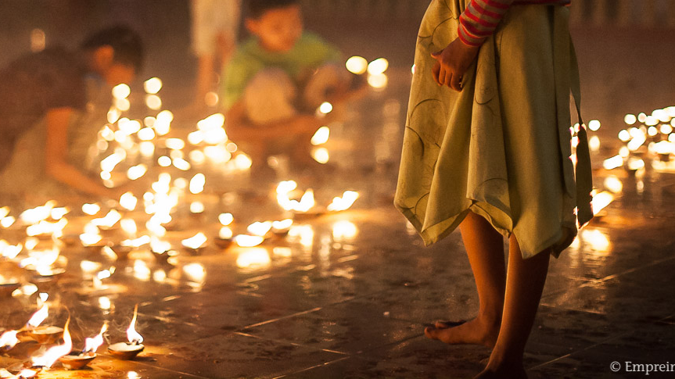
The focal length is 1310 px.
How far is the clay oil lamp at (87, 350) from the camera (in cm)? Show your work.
Edges: (61, 362), (107, 325)
Actual size ≈ 13.7 cm
Size in the image = √((107 - 61)² + (362 - 325)²) = 59 px
Distance from the camera = focal length · actual size / size in the image = 1310 · 13.7 / 59 = 304.2 cm
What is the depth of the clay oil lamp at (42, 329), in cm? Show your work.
Edges: (18, 334), (48, 310)
Actual size ≈ 9.4 cm
Size in the image = √((48 - 18)² + (334 - 310)²) = 38 px
Distance from the camera = focal length · actual size / size in the image = 1310 · 9.4 / 38 = 324.1 cm
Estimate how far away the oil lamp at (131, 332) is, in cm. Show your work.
Edges: (137, 308), (108, 351)
Actual size ≈ 12.4 cm
Size in the image = √((137 - 108)² + (351 - 308)²) = 52 px
Distance from the camera = focal length · actual size / size in the image = 1310 · 12.4 / 52 = 312.4 cm
